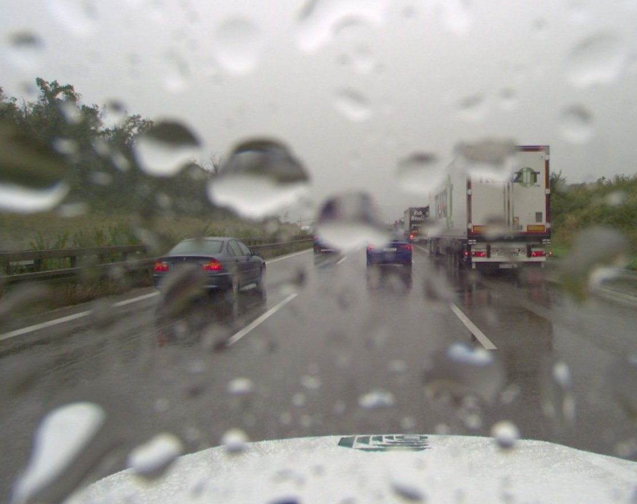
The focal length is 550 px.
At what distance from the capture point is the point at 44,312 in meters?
11.6

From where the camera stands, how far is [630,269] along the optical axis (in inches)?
726

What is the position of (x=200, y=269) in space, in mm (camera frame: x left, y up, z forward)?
(2414, -352, 12107)

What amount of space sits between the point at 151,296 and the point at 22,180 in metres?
77.1

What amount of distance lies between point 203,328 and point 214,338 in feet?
1.08

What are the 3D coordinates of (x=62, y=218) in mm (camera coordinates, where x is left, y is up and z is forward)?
(28984, 3878, 67136)

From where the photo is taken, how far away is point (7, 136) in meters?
77.8

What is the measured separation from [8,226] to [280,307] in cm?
5190

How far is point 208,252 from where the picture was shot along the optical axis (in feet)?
40.4

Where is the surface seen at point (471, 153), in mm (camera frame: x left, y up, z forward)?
(-4816, 3007, 16544)

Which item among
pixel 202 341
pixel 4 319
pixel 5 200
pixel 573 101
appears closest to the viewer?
pixel 4 319

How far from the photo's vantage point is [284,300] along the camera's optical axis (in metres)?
12.4

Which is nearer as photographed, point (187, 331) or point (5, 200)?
point (187, 331)

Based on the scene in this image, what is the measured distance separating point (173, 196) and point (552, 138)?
11.2 m

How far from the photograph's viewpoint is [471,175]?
652 inches

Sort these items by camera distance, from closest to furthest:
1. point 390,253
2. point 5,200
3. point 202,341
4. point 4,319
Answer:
point 4,319 → point 202,341 → point 390,253 → point 5,200

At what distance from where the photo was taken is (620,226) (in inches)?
1163

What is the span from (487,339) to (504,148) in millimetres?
10561

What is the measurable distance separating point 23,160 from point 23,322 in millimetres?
79678

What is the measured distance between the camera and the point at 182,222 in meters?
12.1

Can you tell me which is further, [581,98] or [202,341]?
[581,98]

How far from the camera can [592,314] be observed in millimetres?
15280

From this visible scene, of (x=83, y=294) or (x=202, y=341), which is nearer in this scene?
(x=202, y=341)
